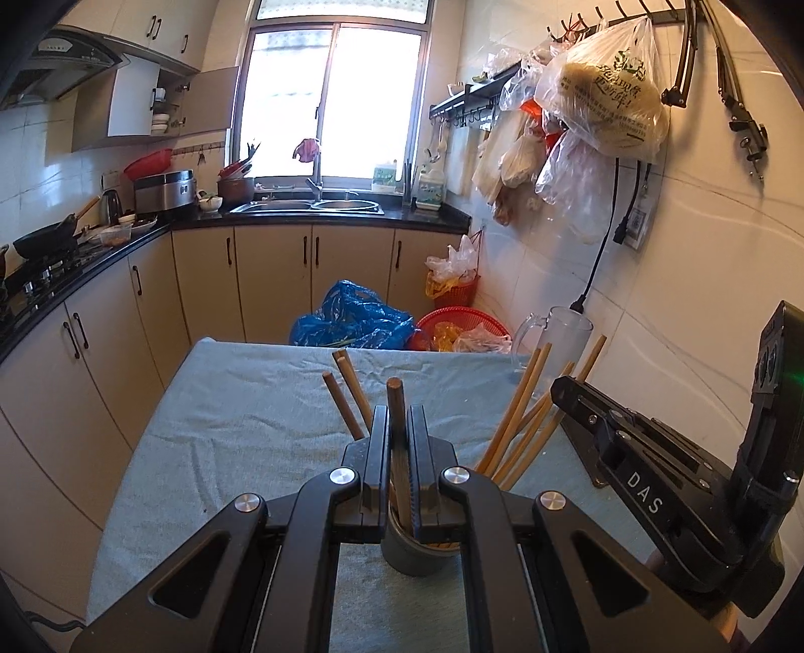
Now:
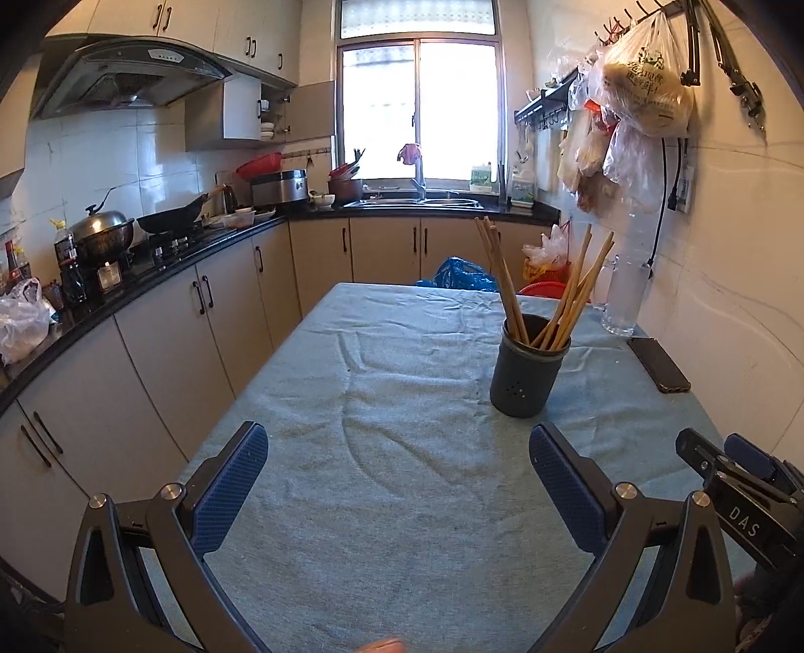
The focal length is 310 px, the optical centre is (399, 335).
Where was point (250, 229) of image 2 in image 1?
[127, 246]
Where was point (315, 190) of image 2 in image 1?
[205, 190]
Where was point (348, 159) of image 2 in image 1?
[242, 156]
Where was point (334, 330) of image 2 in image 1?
[186, 436]
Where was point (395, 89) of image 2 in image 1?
[303, 77]
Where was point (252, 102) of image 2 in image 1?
[145, 91]
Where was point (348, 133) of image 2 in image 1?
[245, 126]
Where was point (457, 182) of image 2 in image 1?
[357, 180]
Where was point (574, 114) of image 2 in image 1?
[503, 114]
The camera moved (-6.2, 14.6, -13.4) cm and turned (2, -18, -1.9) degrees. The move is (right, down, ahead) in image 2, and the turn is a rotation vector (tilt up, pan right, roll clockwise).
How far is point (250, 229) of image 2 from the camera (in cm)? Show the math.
In image 1: (127, 246)
Lens distortion: too large to triangulate
Estimated depth ≈ 121.4 cm
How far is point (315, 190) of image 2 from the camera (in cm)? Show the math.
In image 1: (205, 190)
Lens distortion: too large to triangulate
Estimated depth ≈ 193.1 cm
